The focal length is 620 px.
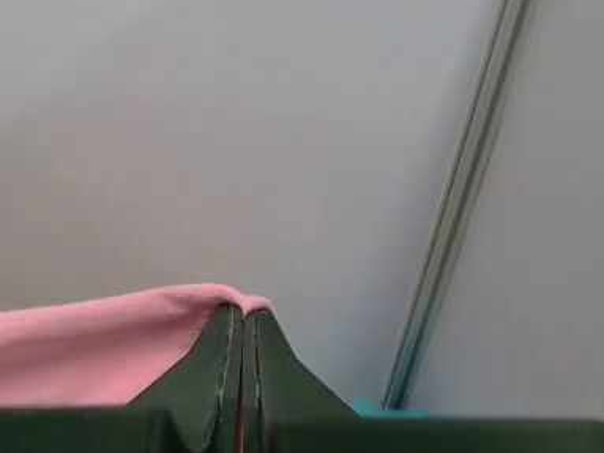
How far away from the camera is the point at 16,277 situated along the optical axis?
0.80 m

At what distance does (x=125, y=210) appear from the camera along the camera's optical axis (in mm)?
764

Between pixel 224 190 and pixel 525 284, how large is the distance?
0.36 m

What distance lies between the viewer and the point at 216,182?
75.9 centimetres

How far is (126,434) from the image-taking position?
3.4 centimetres

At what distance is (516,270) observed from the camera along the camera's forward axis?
25.39 inches

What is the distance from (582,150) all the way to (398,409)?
0.53 meters

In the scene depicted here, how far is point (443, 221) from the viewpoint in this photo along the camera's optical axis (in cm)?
79.4

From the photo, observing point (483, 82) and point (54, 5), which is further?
point (483, 82)

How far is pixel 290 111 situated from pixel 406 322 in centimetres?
35.0

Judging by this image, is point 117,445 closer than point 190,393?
Yes

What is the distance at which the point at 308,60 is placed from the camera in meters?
0.70

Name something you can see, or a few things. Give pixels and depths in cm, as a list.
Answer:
- frame post (481, 152): 74.6 cm

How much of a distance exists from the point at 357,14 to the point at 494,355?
39.6 centimetres

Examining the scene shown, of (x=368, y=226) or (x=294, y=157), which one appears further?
(x=368, y=226)

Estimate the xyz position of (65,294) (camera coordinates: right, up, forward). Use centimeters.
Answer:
(-32.1, -9.2, 81.3)

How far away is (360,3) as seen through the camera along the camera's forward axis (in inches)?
26.75

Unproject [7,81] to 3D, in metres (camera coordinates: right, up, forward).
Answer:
(-0.334, 0.164, 0.678)
